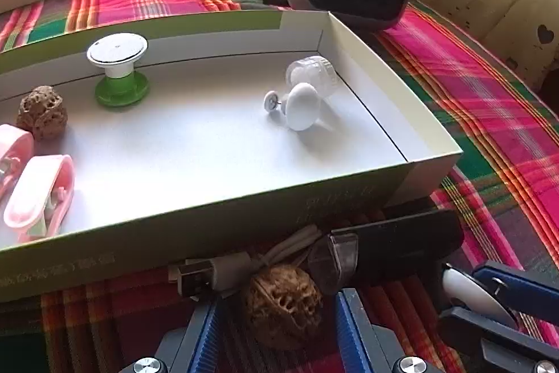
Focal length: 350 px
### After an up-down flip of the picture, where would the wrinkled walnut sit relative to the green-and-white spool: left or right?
right

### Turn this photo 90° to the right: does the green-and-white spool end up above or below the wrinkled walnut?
above

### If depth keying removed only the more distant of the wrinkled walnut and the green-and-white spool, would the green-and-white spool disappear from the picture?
yes

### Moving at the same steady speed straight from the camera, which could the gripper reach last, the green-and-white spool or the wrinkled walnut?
the green-and-white spool

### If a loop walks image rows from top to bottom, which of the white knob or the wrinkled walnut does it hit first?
the white knob

